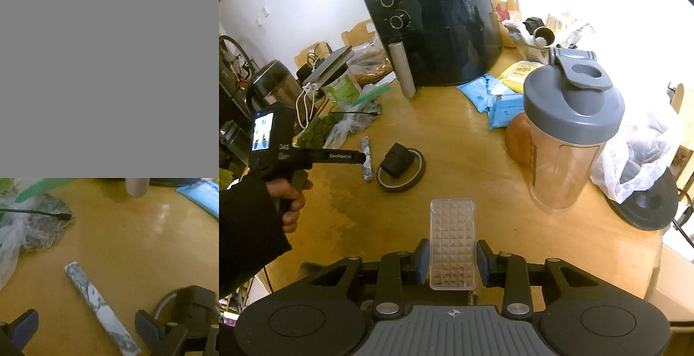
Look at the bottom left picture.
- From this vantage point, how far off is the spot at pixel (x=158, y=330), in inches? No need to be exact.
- approx. 4 inches
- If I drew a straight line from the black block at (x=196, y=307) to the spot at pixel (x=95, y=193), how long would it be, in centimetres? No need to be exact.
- approx. 23 centimetres
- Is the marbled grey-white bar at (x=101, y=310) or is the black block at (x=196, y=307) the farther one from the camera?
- the marbled grey-white bar
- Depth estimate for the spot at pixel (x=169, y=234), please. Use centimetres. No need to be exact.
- approx. 26 centimetres
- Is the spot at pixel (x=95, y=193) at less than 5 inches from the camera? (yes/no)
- no
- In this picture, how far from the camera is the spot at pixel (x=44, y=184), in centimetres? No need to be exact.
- approx. 27 centimetres
